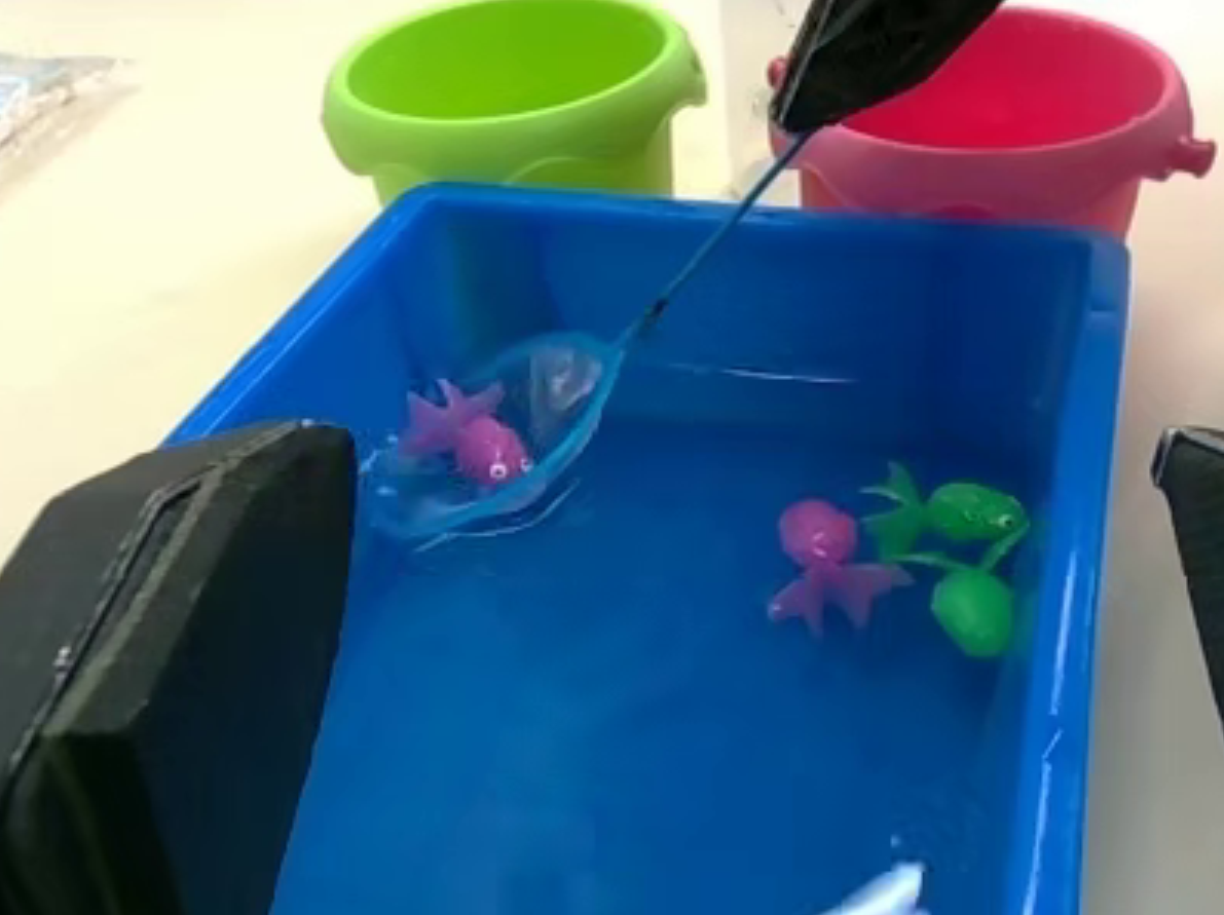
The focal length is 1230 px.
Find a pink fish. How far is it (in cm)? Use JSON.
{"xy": [821, 540], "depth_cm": 28.6}
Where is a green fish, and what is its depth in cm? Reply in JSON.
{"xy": [963, 512], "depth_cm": 28.2}
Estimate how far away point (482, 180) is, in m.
0.329
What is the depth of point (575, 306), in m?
0.324
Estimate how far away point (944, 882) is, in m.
0.225
